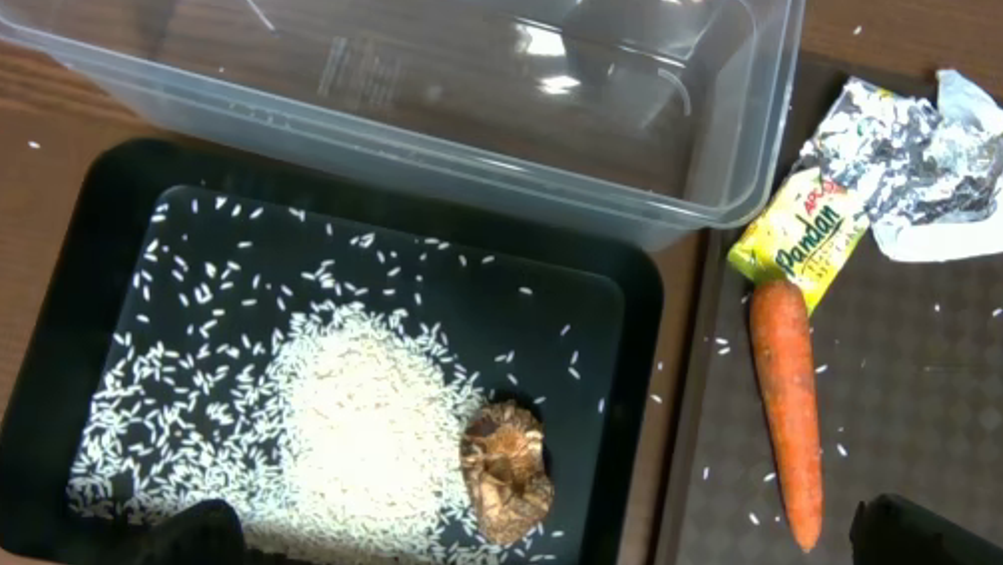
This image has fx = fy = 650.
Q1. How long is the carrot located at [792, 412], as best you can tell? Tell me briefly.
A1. 13.4 centimetres, roughly.

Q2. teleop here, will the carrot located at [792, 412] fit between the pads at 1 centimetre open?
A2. No.

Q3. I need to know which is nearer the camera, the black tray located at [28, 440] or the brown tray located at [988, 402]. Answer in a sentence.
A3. It looks like the black tray is nearer.

